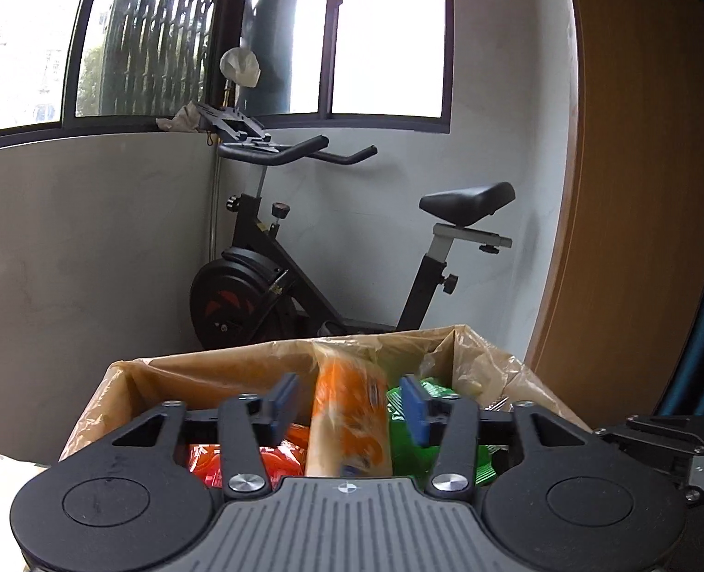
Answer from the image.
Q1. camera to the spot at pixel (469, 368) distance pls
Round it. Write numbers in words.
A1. Twenty-seven centimetres.

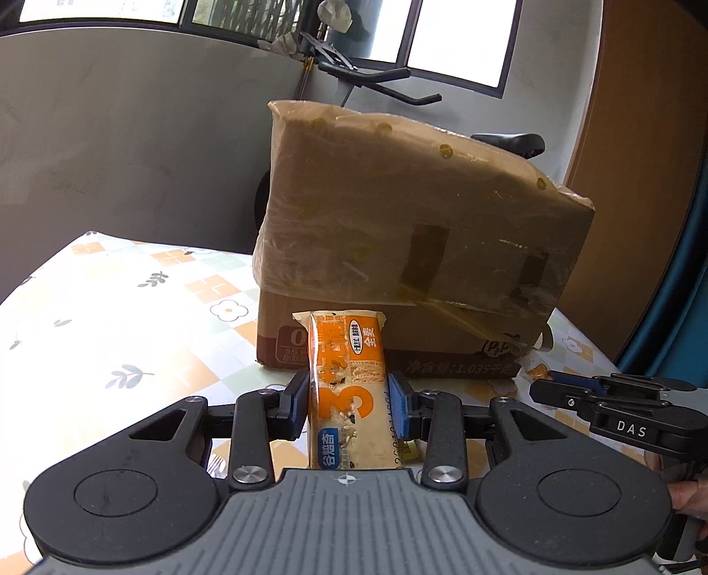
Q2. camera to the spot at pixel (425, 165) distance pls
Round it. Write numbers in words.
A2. Twenty-one centimetres.

